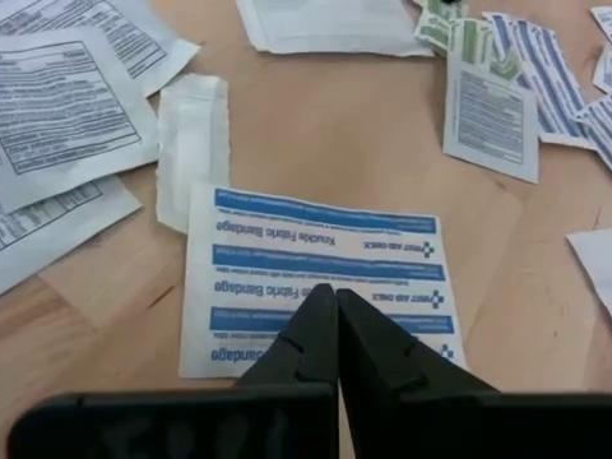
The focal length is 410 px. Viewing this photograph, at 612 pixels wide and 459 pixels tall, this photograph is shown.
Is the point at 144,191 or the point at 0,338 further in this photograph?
the point at 144,191

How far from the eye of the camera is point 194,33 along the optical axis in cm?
14.8

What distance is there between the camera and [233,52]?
0.151 m

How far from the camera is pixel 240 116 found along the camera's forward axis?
0.140 meters

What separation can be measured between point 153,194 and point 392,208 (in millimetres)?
80

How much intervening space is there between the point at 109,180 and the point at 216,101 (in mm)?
45

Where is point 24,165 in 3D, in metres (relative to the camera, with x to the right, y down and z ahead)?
(-0.074, -0.017, 0.107)

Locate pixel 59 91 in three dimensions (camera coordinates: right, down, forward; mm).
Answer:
(-72, -40, 119)

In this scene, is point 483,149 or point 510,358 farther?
point 483,149

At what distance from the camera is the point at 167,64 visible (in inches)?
5.40

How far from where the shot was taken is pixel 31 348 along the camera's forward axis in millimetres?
92

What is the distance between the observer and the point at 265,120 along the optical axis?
14.3 cm

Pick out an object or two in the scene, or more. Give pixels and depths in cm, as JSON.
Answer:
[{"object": "blue-striped bandage packet", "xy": [318, 273], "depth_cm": 12.6}]

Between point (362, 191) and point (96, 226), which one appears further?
point (362, 191)

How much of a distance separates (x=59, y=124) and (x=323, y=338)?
0.317 ft

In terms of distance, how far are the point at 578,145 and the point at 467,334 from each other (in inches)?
5.09

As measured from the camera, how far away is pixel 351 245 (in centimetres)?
13.4

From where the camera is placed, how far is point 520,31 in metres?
0.231
